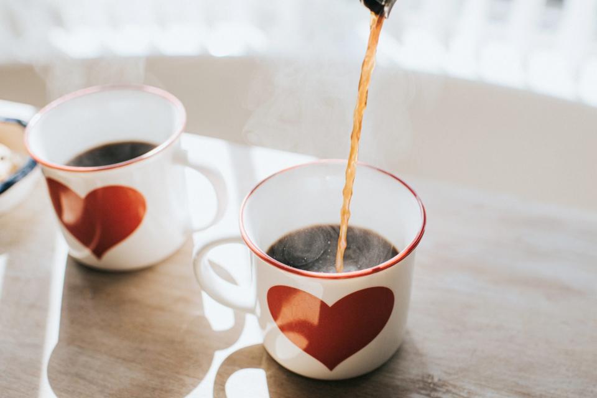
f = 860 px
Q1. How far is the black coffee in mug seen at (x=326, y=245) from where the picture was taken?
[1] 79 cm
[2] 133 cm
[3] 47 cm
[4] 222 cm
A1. 3

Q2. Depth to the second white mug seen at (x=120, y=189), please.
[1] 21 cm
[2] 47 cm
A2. 2

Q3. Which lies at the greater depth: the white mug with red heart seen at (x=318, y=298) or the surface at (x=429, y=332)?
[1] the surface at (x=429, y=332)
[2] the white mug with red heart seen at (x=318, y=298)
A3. 1

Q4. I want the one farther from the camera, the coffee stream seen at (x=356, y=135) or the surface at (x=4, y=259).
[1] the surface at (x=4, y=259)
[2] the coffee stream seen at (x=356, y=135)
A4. 1

